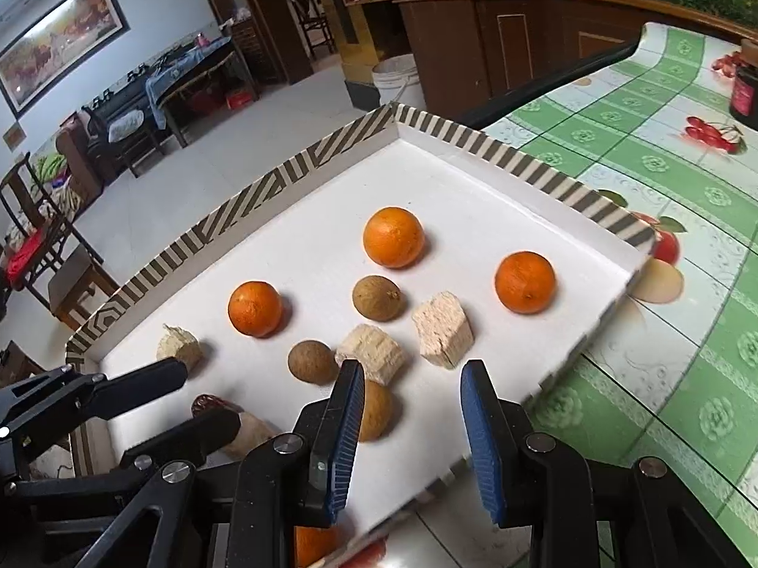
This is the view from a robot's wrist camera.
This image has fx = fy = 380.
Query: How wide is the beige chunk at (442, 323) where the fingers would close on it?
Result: 2.4 centimeters
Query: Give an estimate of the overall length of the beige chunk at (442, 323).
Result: 3.3 centimeters
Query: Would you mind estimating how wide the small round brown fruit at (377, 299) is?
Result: 2.7 centimeters
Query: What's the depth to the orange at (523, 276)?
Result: 17.1 centimeters
